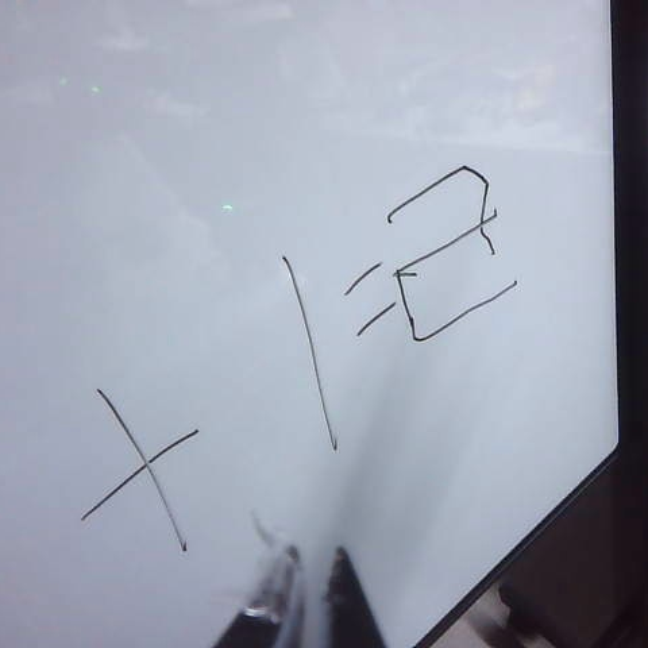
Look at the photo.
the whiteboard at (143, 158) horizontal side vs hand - Left
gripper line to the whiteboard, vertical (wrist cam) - Up: 2.0 centimeters
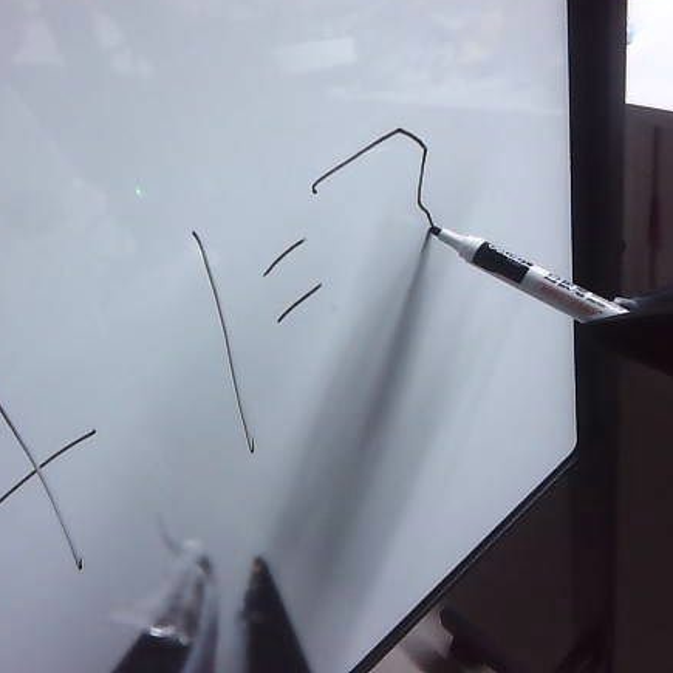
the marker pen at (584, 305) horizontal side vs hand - Right
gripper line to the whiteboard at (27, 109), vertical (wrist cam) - Up: 2.1 centimeters
